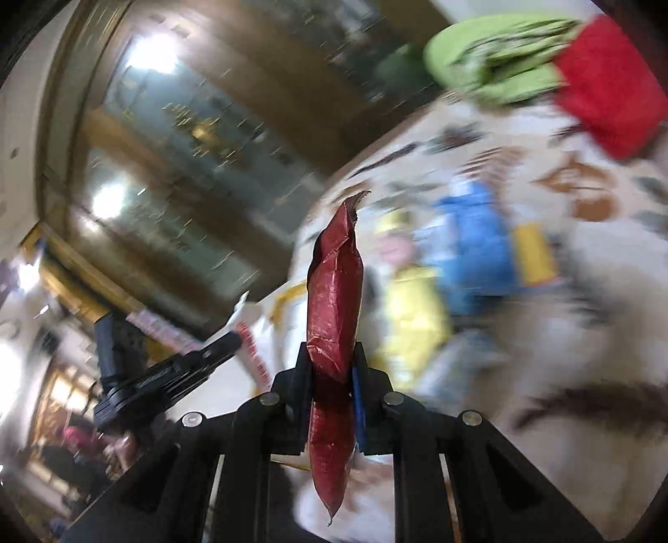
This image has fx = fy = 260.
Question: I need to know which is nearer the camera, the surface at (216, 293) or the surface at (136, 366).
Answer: the surface at (136, 366)

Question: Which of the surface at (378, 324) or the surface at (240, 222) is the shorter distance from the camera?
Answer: the surface at (378, 324)

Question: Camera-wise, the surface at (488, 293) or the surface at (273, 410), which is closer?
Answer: the surface at (273, 410)

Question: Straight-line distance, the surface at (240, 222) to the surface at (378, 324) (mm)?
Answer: about 1291mm

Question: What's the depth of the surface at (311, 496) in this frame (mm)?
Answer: about 193mm

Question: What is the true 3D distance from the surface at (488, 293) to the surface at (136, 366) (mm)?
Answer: about 369mm

